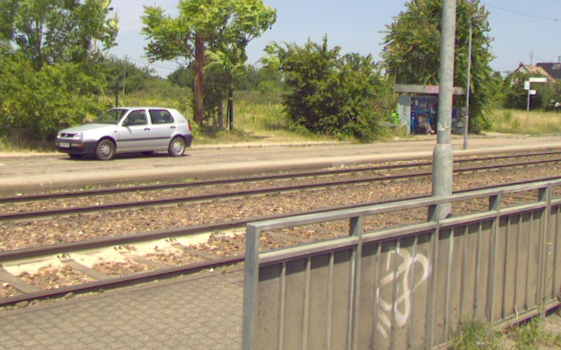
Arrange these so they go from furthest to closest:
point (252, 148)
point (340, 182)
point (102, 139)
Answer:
point (252, 148) > point (102, 139) > point (340, 182)

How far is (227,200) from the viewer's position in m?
11.0

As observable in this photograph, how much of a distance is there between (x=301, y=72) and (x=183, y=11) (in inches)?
252

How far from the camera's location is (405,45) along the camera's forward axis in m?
35.6

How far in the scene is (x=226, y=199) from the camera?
1111 cm

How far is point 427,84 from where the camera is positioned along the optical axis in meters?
33.7

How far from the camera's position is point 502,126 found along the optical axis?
4421 cm

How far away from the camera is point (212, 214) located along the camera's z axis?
9.62m

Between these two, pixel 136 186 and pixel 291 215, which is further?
pixel 136 186

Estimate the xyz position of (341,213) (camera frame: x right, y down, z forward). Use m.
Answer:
(0.87, 0.53, 10.22)

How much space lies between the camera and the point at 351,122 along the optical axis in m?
28.9

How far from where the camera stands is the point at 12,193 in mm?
10490

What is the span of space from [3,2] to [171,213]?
12090mm

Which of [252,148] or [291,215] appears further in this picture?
[252,148]

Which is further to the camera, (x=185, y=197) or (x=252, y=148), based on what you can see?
(x=252, y=148)

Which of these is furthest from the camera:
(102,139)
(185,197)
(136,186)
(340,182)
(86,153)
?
(86,153)

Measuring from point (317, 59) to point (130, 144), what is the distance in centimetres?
1329

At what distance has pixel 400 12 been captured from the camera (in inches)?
1498

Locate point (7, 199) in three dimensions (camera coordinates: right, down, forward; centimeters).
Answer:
(-413, 38, 997)

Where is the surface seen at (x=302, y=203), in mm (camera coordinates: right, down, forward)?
(323, 424, 10893)

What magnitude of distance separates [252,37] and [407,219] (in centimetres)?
1637

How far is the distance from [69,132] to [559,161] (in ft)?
46.1

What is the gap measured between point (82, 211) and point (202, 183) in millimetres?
3795
